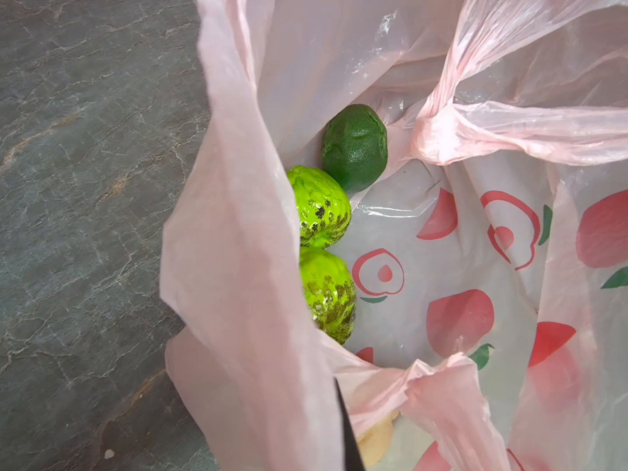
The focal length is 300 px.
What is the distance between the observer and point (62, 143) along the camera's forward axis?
1.020 feet

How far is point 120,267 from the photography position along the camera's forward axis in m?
0.273

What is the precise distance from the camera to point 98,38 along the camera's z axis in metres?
0.364

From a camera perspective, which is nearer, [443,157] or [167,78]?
[443,157]

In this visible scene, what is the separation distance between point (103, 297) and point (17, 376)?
0.075m

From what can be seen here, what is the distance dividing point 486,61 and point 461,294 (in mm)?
174

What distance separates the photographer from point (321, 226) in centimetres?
23.4

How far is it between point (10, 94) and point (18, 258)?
7.34 inches

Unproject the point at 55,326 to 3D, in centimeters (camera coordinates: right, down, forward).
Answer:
(-21.4, 7.0, 25.3)

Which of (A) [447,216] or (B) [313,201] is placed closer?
(B) [313,201]

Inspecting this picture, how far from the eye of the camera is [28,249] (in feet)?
0.894

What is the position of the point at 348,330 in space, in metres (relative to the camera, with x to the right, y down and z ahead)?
(0.026, 0.065, 0.223)

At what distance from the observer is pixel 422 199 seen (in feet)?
0.923

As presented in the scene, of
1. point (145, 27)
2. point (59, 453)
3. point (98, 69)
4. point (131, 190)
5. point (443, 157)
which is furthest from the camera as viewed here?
point (145, 27)

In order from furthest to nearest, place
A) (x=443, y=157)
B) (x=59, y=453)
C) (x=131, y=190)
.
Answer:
(x=131, y=190) → (x=59, y=453) → (x=443, y=157)

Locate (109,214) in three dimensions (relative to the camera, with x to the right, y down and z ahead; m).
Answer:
(-0.196, -0.020, 0.289)

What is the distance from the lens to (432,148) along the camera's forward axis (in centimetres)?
14.2

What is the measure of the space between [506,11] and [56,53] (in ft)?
1.518

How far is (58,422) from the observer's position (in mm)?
232

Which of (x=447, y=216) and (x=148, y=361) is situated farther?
(x=447, y=216)

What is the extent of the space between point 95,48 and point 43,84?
0.231 ft

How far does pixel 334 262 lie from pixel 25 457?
258mm

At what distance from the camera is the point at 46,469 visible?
22.2 cm
